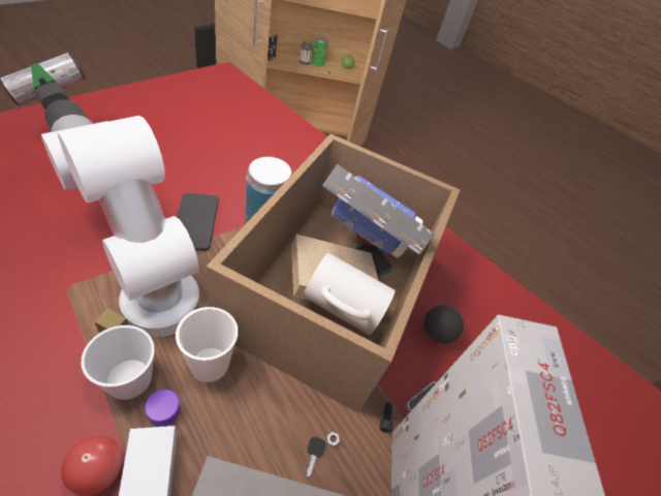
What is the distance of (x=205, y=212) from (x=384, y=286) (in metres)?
0.411

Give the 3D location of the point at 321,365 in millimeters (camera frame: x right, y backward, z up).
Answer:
(-12, -571, -161)

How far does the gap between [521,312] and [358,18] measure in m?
1.693

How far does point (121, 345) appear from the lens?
57.9cm

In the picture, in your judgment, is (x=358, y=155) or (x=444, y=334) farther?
(x=358, y=155)

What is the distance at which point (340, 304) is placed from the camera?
538 mm

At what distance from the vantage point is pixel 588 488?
28.3 centimetres

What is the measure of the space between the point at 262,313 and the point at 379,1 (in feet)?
6.088

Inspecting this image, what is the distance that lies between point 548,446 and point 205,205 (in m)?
0.704

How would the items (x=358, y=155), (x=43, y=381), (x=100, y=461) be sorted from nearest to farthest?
(x=100, y=461), (x=43, y=381), (x=358, y=155)

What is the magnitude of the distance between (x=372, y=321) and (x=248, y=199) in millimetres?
321

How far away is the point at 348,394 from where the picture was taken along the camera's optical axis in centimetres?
59.2

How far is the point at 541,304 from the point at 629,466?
0.296m

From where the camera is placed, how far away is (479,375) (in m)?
0.379

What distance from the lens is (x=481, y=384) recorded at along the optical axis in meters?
0.371

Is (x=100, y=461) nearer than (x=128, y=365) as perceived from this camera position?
Yes

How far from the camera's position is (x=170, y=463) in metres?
0.505

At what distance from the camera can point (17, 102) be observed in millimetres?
780

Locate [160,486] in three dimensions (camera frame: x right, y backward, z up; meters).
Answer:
(-0.199, -0.486, -0.279)

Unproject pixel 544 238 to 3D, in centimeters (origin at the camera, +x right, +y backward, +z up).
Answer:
(103.3, -200.2, 4.7)

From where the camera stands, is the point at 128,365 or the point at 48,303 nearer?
the point at 128,365

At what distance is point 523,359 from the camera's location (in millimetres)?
342

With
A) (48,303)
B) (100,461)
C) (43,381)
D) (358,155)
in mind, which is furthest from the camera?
(358,155)
